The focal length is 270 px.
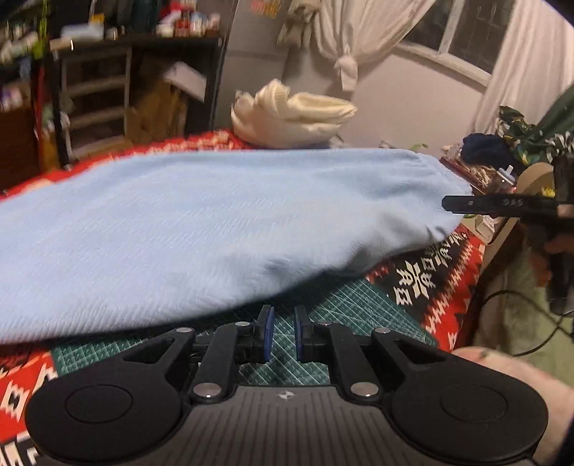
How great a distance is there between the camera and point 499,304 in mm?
737

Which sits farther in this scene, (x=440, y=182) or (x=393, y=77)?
(x=393, y=77)

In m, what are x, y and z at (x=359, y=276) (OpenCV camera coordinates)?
(0.077, 0.028, 0.282)

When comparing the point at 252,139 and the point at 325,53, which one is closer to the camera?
the point at 252,139

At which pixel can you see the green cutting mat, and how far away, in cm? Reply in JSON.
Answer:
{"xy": [359, 308], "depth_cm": 24.7}

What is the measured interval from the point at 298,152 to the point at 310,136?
0.04 m

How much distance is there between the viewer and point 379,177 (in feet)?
1.40

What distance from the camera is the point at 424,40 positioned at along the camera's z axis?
1.00 m

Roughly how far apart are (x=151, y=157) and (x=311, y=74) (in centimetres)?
163.9

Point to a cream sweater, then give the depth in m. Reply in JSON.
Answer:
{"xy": [291, 118], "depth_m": 0.406}

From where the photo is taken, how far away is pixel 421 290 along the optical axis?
0.984 ft

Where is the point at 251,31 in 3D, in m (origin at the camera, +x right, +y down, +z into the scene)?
(-0.223, -1.338, 1.211)

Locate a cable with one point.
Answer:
(506, 292)

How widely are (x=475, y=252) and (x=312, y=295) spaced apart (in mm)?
372

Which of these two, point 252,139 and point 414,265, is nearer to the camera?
point 414,265

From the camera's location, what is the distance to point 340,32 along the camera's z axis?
1152mm

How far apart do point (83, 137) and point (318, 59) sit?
161.4 cm

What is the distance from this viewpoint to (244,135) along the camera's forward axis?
47.5 cm

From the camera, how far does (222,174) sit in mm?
341

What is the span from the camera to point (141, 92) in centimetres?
123.7
